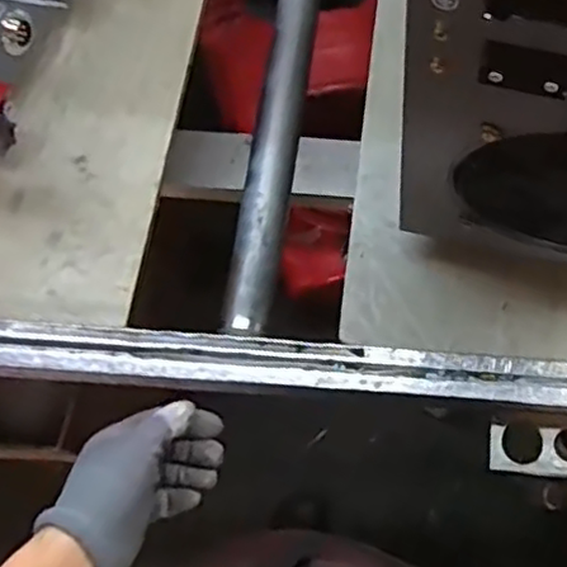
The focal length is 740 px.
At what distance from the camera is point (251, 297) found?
0.746 m

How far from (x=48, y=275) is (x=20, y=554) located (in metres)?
0.324

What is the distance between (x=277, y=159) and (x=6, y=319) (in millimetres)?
289

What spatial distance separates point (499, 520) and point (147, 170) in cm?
93.8

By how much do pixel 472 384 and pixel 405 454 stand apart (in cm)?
75.8

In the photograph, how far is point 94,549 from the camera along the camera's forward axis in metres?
0.495

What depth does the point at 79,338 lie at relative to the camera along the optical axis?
73.3cm

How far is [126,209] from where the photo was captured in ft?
2.425

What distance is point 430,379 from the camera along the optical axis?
67.9cm

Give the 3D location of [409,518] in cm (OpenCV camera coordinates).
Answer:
(23.7, 41.9, 139.0)

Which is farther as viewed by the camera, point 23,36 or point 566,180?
point 23,36

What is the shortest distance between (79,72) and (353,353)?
41.6 centimetres

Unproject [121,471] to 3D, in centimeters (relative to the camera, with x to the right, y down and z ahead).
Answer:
(-9.5, 11.3, 51.5)

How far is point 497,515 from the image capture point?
1339 millimetres

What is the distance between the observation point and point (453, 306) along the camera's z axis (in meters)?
0.695

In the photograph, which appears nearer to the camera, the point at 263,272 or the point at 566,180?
the point at 566,180

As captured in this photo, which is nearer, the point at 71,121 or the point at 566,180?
the point at 566,180

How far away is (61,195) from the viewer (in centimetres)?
77.4

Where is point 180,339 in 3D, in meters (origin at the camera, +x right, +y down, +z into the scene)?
(-0.088, 0.047, 0.730)

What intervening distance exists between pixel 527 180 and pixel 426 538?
1024mm

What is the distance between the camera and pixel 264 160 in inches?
30.52
